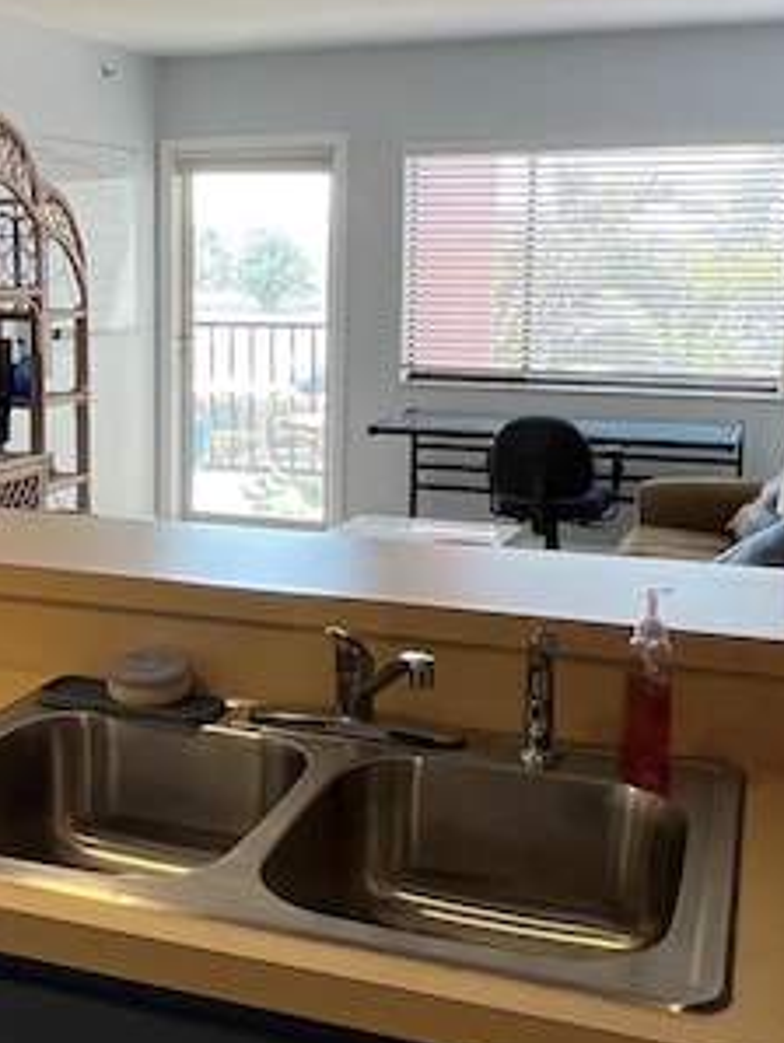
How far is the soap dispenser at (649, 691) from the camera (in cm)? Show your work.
Opposite edges: (653, 587), (647, 793)
Real span ≈ 20.7 cm
Apparent span = sqrt((653 - 647)^2 + (793 - 587)^2) = 206 px
Focal length ≈ 1350 px
Distance from the camera = focal length * real span / apparent span = 1350 * 20.7 / 206 = 135.7 cm
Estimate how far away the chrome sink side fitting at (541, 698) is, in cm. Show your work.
Opposite edges: (544, 627), (537, 767)
Real span ≈ 14.9 cm
Apparent span = sqrt((544 - 537)^2 + (767 - 627)^2) = 140 px
Distance from the camera = focal length * real span / apparent span = 1350 * 14.9 / 140 = 143.7 cm
